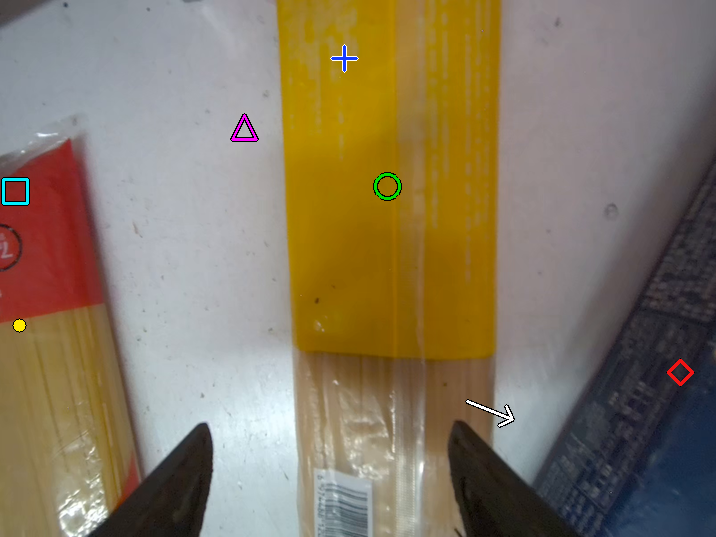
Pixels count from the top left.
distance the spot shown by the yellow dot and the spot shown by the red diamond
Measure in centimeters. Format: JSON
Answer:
{"value_cm": 25.8}
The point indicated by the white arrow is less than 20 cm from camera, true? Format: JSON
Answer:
{"value": true}
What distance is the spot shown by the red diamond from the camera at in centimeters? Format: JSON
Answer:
{"value_cm": 10.7}
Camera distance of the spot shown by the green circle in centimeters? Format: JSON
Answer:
{"value_cm": 11.2}
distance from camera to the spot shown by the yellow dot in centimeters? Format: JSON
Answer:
{"value_cm": 12.3}
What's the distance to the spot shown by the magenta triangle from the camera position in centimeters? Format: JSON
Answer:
{"value_cm": 13.7}
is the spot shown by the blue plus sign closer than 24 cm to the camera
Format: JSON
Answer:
{"value": true}
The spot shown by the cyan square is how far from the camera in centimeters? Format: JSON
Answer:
{"value_cm": 12.1}
